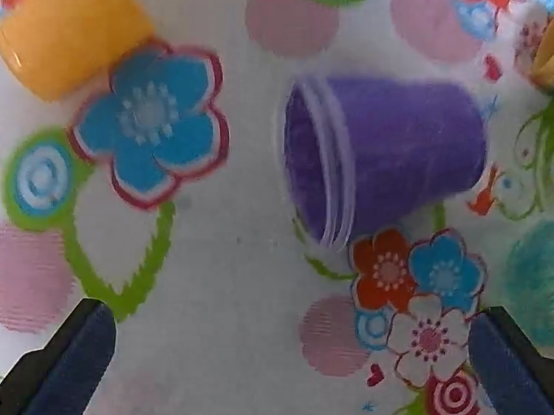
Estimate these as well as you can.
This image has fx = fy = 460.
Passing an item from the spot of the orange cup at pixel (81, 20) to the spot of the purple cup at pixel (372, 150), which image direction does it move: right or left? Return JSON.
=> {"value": "right"}
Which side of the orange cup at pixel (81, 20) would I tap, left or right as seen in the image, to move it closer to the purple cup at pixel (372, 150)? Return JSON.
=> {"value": "left"}
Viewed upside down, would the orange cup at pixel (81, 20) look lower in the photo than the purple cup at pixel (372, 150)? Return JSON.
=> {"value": "yes"}
